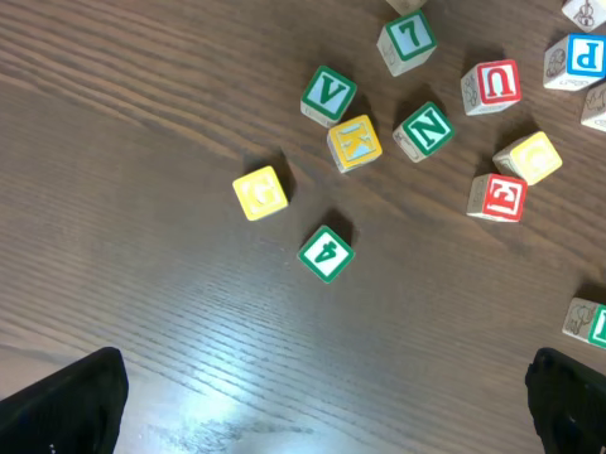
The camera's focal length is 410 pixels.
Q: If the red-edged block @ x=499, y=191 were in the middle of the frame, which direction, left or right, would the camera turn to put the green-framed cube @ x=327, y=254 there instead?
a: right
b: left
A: b
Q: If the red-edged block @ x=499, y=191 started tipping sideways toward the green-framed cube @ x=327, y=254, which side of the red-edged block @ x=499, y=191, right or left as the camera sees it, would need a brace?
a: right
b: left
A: b
